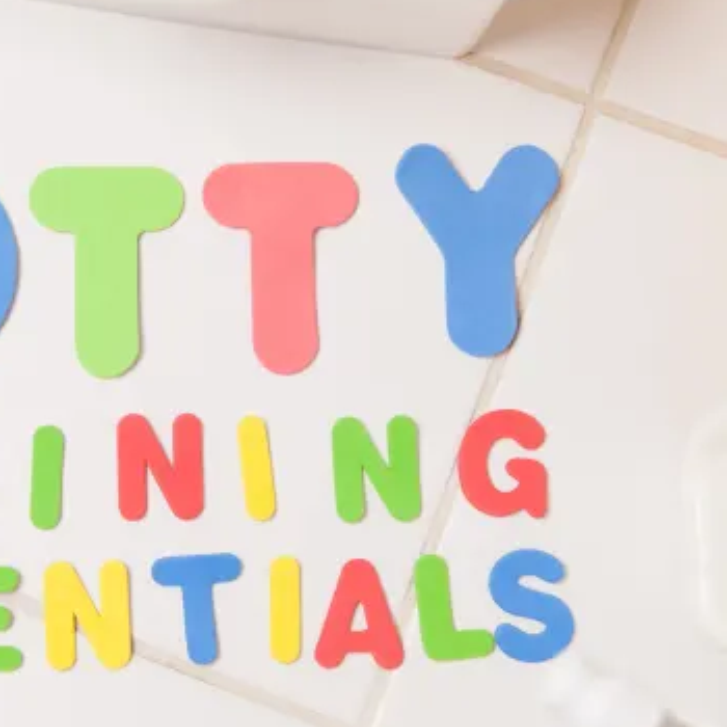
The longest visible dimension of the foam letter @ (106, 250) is 77 millimetres.
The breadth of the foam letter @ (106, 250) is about 50 millimetres.
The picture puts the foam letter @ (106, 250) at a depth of 825 millimetres.
